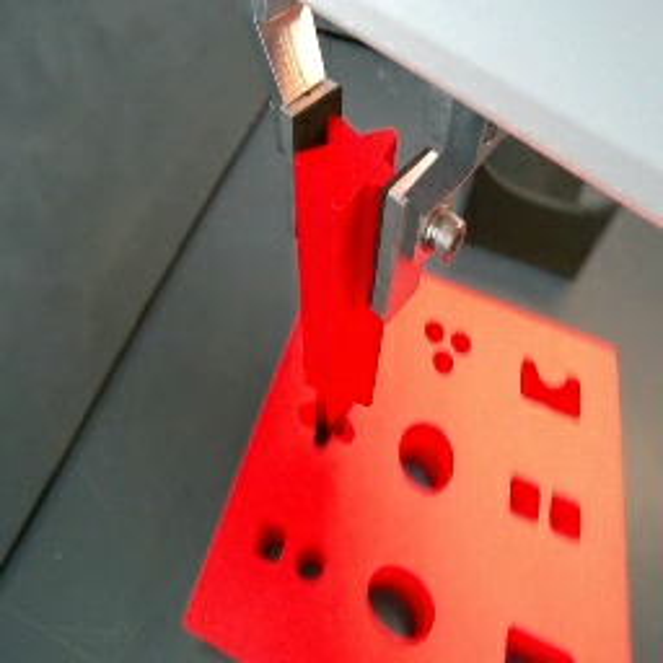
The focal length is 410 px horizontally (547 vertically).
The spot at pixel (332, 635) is 4.9 cm above the table.
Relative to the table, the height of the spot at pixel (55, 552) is 0.0 cm.
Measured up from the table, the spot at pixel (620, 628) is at 4.9 cm.
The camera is 29.2 cm above the table.
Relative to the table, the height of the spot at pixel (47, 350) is 4.0 cm.
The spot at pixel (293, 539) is 4.8 cm above the table.
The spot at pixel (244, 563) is 4.8 cm above the table.
